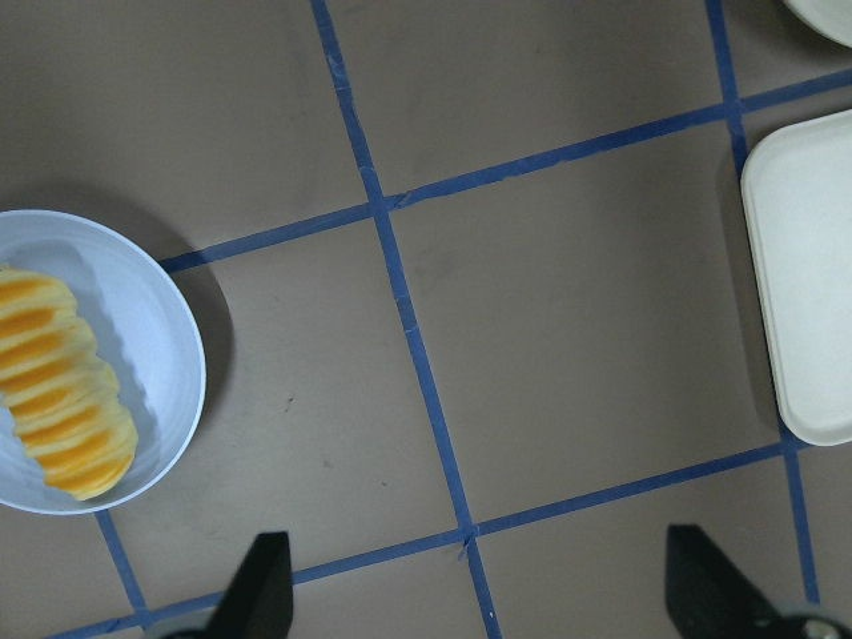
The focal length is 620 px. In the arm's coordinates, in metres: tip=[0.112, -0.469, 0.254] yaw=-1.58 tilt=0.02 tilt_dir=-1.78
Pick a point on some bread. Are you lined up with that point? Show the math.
Bread: at (75, 426)
Spot straight below the gripper: (440, 359)
Error right in the picture ≈ -0.229 m
Error up in the picture ≈ -0.028 m
Picture right, in the arm's axes = (cos(yaw), sin(yaw)) = (cos(-1.58), sin(-1.58)) = (-0.009, -1.000)
Picture up, in the arm's axes = (-sin(yaw), cos(yaw)) = (1.000, -0.009)
Move = error right * picture right + error up * picture up = -0.229 * (-0.009, -1.000) + (-0.028) * (1.000, -0.009) = (-0.026, 0.229) m
Goal = tip + move = (0.112, -0.469) + (-0.026, 0.229) = (0.086, -0.240) m
Length of the move = sqrt((-0.026)^2 + 0.229^2) = 0.230 m
Lined up (within 0.02 m)? 0.230 >= 0.02, so no
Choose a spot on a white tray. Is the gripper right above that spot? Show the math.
White tray: at (796, 176)
Spot straight below the gripper: (440, 359)
Error right in the picture ≈ 0.238 m
Error up in the picture ≈ 0.116 m
Picture right, in the arm's axes = (cos(yaw), sin(yaw)) = (cos(-1.58), sin(-1.58)) = (-0.009, -1.000)
Picture up, in the arm's axes = (-sin(yaw), cos(yaw)) = (1.000, -0.009)
Move = error right * picture right + error up * picture up = 0.238 * (-0.009, -1.000) + 0.116 * (1.000, -0.009) = (0.114, -0.239) m
Goal = tip + move = (0.112, -0.469) + (0.114, -0.239) = (0.226, -0.708) m
Length of the move = sqrt(0.114^2 + (-0.239)^2) = 0.265 m
Lined up (within 0.02 m)? 0.265 >= 0.02, so no
